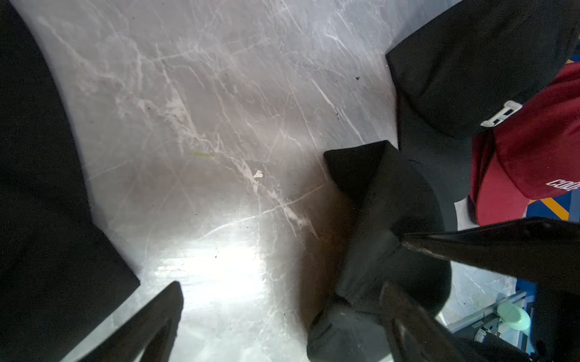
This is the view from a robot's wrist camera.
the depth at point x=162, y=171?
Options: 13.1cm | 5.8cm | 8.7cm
13.1cm
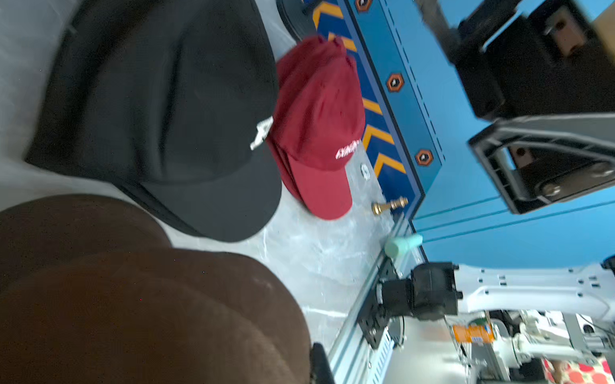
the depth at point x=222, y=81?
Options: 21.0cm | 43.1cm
21.0cm
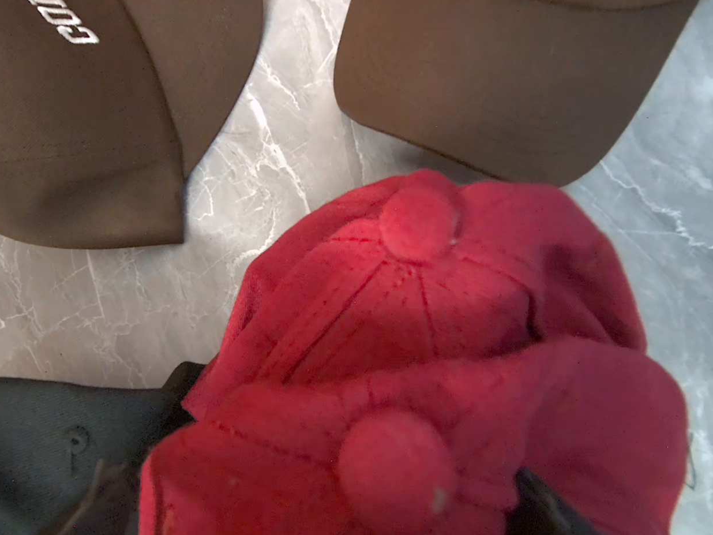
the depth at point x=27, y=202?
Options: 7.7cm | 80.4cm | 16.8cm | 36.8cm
16.8cm
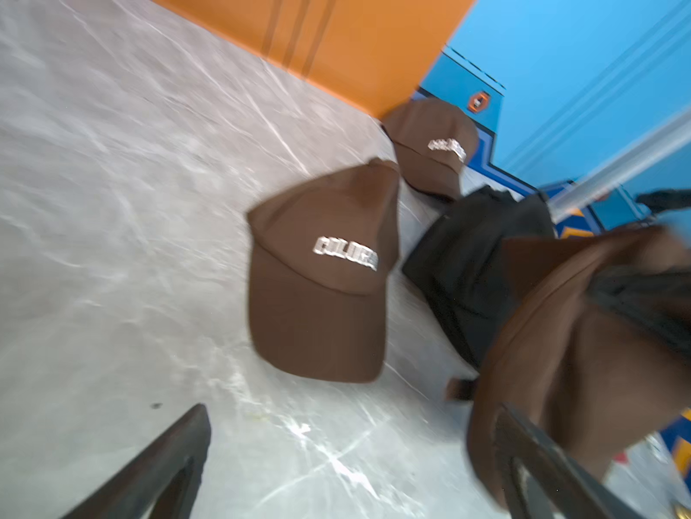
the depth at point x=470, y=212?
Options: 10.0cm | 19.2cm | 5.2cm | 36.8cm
36.8cm
